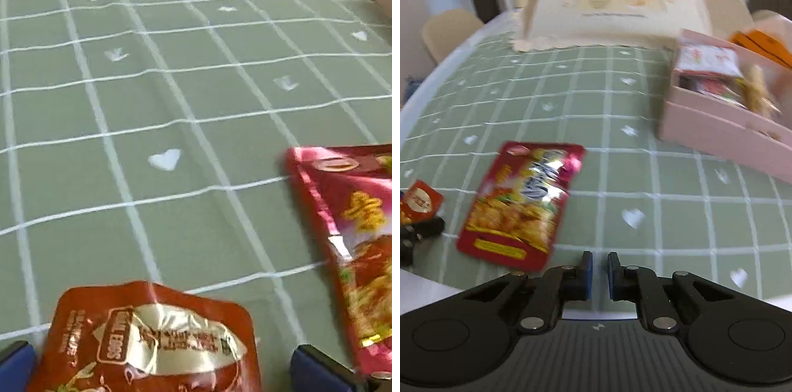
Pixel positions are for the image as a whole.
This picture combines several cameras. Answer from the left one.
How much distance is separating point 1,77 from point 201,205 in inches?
6.10

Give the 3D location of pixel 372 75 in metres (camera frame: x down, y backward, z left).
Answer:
(-0.088, -0.293, -0.126)

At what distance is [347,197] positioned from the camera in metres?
0.20

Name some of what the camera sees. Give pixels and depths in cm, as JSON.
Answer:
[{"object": "crinkly orange foil egg pouch", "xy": [147, 379], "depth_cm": 12.2}]

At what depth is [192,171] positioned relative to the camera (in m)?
0.21

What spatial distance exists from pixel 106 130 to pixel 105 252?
0.07 m

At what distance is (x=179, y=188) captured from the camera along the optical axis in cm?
20.5

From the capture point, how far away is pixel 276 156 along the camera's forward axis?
0.746 feet

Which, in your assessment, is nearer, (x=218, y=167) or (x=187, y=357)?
(x=187, y=357)

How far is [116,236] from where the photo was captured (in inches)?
7.22

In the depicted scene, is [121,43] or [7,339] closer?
[7,339]

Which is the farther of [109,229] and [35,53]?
[35,53]

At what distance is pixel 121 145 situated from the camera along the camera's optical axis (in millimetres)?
220

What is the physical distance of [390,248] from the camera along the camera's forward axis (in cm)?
17.9

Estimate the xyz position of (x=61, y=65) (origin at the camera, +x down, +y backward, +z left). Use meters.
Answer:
(-0.084, -0.264, 0.083)

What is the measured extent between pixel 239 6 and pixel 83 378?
31.0 centimetres

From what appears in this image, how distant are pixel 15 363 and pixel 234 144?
0.15 meters

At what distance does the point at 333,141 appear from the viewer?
0.788 feet
